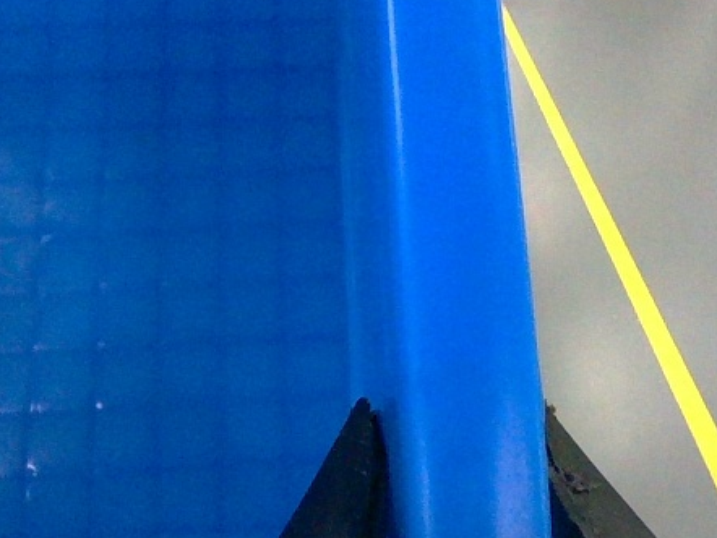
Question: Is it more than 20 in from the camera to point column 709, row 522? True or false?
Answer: True.

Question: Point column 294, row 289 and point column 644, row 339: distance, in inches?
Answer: 55.9 in.

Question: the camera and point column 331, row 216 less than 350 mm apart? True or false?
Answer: True.

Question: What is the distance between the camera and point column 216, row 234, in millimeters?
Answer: 236 mm.

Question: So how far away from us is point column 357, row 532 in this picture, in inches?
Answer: 2.8 in.

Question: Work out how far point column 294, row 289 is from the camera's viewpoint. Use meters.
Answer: 0.231 m.

